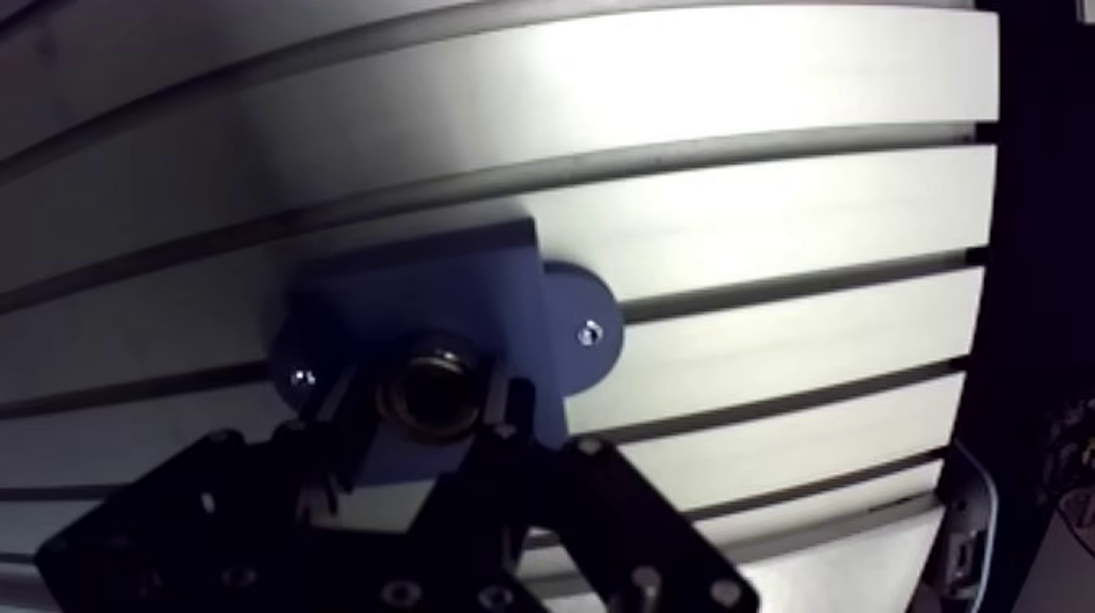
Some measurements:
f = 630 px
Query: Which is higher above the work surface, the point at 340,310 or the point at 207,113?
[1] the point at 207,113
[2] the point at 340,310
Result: [2] the point at 340,310
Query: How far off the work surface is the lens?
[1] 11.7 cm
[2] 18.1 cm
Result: [2] 18.1 cm
